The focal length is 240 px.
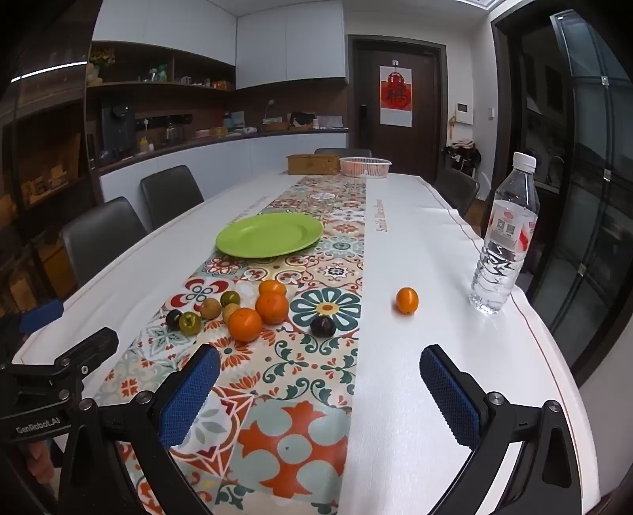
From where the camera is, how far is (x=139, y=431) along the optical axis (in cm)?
4.4

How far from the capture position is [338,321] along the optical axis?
0.289 meters

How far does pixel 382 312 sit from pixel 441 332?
0.261ft

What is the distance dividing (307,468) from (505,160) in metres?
2.122

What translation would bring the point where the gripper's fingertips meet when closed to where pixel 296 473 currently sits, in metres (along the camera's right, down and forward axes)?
(-0.019, 0.118, 0.011)

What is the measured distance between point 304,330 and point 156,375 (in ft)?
0.608

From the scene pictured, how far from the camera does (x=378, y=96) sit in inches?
75.64

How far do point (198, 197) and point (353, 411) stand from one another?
54.27 inches

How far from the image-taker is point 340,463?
148mm

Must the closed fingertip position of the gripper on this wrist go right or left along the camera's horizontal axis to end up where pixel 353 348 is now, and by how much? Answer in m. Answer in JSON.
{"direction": "right", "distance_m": 0.035}

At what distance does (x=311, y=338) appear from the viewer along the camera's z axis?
0.873 ft

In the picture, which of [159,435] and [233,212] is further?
[233,212]

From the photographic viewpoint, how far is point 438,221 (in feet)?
1.923

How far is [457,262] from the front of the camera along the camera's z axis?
407 millimetres

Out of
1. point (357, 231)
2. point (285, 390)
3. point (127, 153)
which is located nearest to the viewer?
point (285, 390)

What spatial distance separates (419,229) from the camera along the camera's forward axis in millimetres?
534

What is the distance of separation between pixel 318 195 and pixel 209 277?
1.681 ft

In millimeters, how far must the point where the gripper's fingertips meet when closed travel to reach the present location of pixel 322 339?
142

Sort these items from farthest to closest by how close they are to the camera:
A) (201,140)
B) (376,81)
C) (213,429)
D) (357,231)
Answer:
(376,81), (201,140), (357,231), (213,429)

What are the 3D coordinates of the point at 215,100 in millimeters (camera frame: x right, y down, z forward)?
(-1046, -1723, 1829)

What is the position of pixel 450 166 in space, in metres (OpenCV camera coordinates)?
(1.242, -1.006, 1.930)

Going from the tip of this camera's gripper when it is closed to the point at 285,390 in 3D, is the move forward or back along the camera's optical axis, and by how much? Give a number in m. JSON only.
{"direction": "forward", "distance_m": 0.081}

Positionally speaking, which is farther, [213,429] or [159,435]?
[213,429]

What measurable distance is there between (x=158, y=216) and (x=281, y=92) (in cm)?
177.6

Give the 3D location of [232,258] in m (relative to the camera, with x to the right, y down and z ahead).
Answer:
(-0.162, -0.026, 0.430)

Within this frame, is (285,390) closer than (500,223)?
Yes

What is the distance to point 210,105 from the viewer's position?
1787mm
